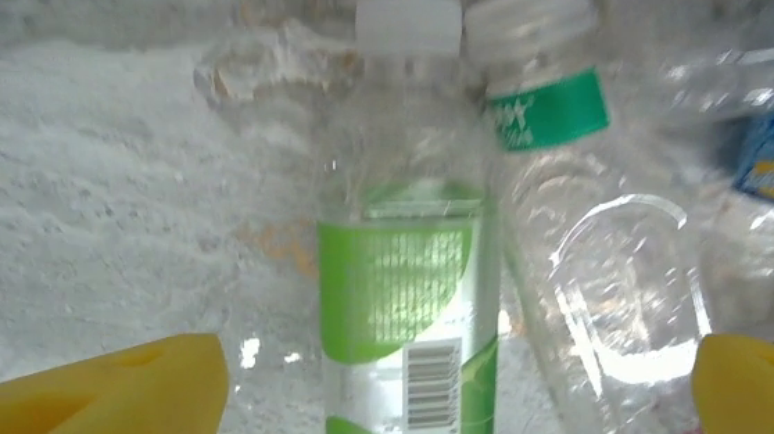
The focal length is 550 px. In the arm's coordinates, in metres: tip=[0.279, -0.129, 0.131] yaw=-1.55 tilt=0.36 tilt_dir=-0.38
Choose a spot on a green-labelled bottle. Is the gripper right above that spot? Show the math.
Green-labelled bottle: pixel (405, 340)
Spot straight below the gripper: (427, 263)
Offset right in the picture: about -0.006 m
Offset up in the picture: about -0.022 m
Picture right, in the arm's axes = (cos(yaw), sin(yaw)) = (cos(-1.55), sin(-1.55)) = (0.021, -1.000)
Picture up, in the arm's axes = (-sin(yaw), cos(yaw)) = (1.000, 0.021)
Move = offset right * picture right + offset up * picture up = -0.006 * (0.021, -1.000) + (-0.022) * (1.000, 0.021) = (-0.022, 0.006) m
New position = tip + move = (0.279, -0.129) + (-0.022, 0.006) = (0.257, -0.123) m
Length of the move = sqrt((-0.022)^2 + 0.006^2) = 0.023 m
Lined up (within 0.02 m)? 0.023 >= 0.02, so no
